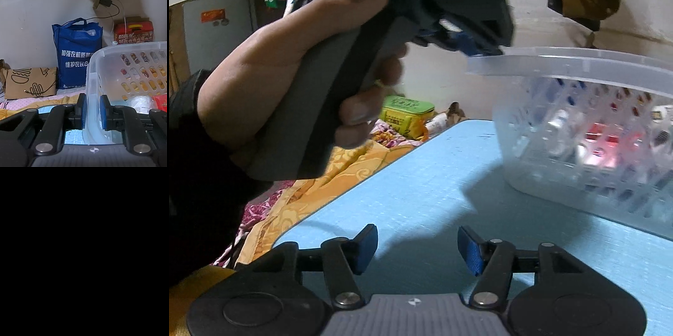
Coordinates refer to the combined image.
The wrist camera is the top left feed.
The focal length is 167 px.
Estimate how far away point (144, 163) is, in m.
0.05
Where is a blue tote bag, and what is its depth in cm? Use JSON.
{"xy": [77, 57], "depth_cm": 84.7}
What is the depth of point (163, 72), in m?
0.26
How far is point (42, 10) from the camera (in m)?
0.84
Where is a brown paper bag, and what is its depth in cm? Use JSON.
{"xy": [30, 83], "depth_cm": 89.0}
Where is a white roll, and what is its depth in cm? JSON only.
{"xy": [140, 103], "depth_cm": 24.0}
